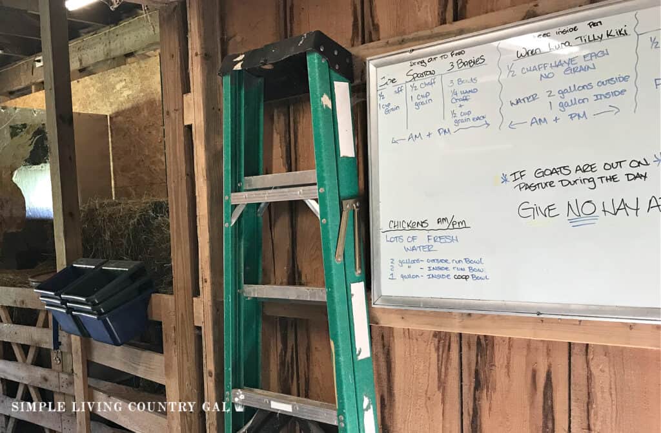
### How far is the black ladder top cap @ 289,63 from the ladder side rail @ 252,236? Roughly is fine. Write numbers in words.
Fifty-three centimetres.

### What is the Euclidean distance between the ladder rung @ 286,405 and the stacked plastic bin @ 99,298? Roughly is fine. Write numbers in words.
Eighty-four centimetres.

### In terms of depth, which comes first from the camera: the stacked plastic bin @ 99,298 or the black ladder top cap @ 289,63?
The black ladder top cap.

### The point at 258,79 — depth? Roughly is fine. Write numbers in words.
One hundred eighty-four centimetres.

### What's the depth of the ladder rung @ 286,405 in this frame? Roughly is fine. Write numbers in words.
One hundred sixty-eight centimetres.

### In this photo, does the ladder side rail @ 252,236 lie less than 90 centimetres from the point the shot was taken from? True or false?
False.

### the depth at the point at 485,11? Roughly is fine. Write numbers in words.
One hundred sixty-two centimetres.

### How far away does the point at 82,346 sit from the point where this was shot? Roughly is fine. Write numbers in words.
Two hundred fifty-one centimetres.

